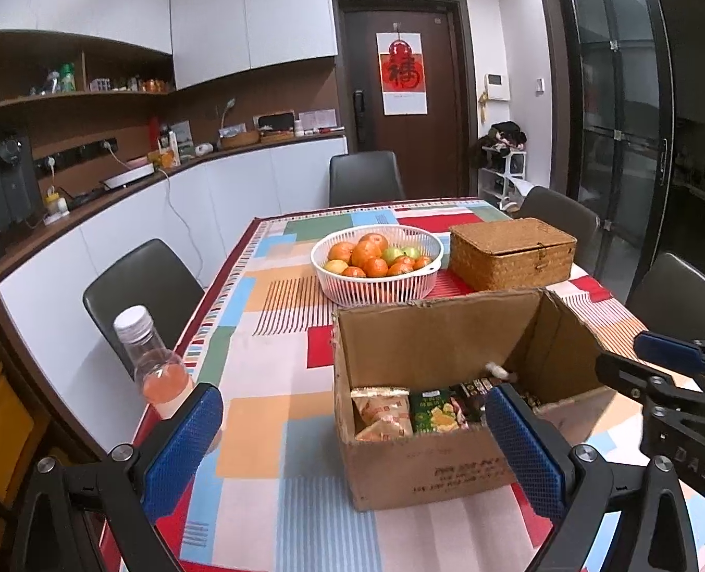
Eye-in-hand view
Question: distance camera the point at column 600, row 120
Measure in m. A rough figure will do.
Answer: 1.2 m

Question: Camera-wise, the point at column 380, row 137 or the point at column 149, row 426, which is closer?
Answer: the point at column 149, row 426

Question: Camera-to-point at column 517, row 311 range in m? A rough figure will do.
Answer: 0.3 m

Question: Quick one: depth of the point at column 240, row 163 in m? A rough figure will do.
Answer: 1.8 m

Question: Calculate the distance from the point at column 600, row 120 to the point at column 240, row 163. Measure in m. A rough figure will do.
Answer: 2.1 m

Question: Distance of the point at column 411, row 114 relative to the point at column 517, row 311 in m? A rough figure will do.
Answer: 2.3 m

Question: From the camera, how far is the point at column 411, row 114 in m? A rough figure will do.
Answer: 2.1 m

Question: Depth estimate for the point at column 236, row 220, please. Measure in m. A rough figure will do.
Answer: 2.0 m

